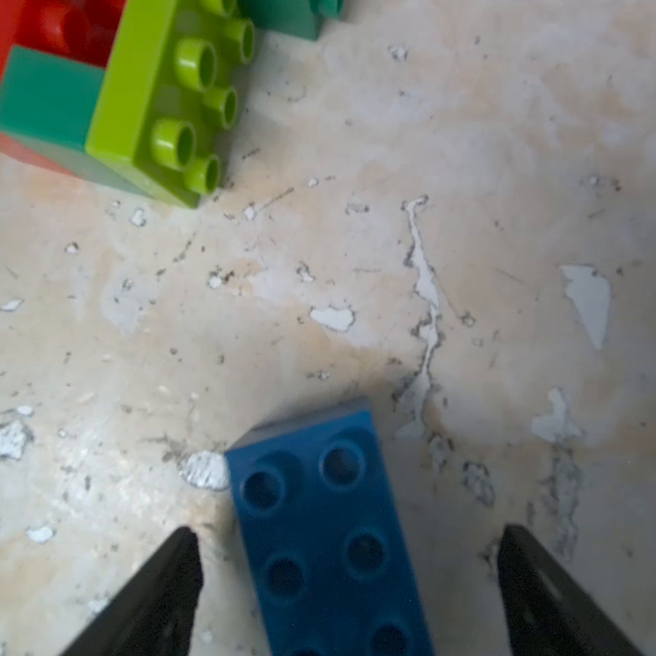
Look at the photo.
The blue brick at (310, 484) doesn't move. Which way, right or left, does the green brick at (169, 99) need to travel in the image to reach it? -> right
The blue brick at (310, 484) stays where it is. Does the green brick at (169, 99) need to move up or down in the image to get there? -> down
